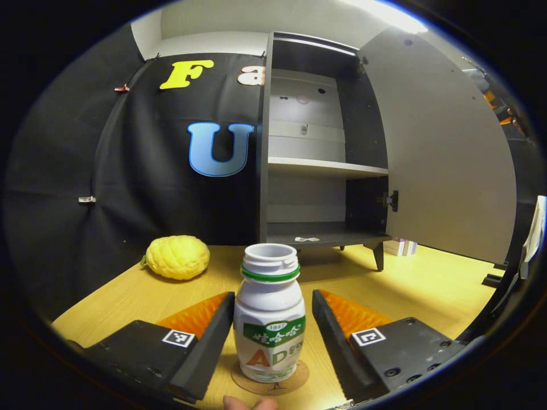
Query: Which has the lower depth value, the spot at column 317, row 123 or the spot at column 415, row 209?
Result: spot at column 415, row 209
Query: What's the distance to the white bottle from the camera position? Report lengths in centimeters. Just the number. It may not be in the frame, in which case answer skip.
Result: 9.3
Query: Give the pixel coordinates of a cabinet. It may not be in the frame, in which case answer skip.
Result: column 308, row 164
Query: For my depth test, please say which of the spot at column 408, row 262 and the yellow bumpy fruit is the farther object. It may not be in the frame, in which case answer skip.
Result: spot at column 408, row 262
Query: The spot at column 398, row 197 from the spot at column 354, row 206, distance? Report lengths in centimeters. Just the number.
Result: 23.1
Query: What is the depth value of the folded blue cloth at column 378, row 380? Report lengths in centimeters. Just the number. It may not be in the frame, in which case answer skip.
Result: skip
